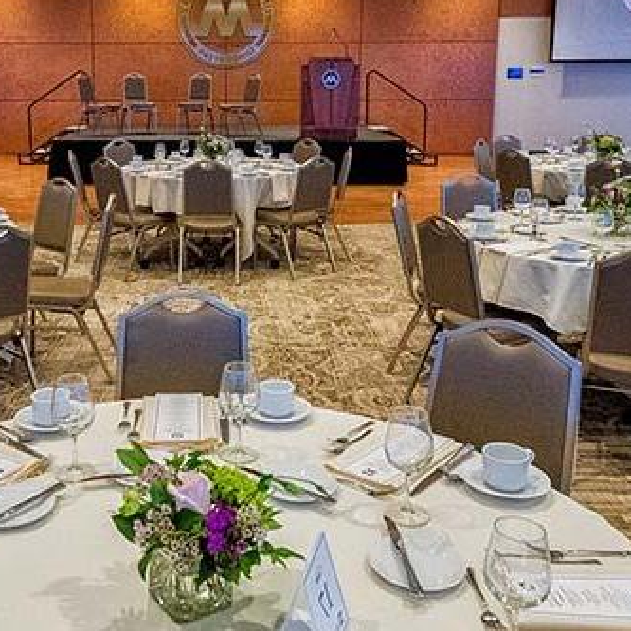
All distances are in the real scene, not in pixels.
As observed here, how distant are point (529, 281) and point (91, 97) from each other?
9.70 m

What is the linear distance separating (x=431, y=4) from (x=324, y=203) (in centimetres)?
803

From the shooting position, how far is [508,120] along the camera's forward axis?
1450 centimetres

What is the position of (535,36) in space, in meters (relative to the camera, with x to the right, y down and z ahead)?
(3.55, -4.54, 14.10)

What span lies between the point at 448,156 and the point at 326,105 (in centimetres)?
341

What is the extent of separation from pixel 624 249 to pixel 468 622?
11.0ft

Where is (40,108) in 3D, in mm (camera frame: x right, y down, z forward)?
(-4524, -3393, 13490)

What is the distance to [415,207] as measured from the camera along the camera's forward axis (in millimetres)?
10115

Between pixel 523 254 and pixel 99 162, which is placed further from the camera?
pixel 99 162

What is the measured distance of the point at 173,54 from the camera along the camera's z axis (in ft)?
44.3

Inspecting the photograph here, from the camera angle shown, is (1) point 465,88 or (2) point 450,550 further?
(1) point 465,88

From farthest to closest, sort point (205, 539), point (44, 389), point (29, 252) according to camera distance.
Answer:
point (29, 252) > point (44, 389) > point (205, 539)

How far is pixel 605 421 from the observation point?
454cm

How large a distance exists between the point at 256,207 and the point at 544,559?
5794 mm

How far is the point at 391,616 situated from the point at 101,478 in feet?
2.45

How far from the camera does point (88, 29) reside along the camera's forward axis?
43.4 ft

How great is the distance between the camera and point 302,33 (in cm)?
1362

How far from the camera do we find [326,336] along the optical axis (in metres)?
5.65

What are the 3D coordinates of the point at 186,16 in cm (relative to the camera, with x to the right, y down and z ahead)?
(-207, -484, 1334)

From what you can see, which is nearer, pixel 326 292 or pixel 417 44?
pixel 326 292

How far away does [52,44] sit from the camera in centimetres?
1319

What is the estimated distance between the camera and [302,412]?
2.35 metres

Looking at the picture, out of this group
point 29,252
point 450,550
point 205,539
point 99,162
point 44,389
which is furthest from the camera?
point 99,162
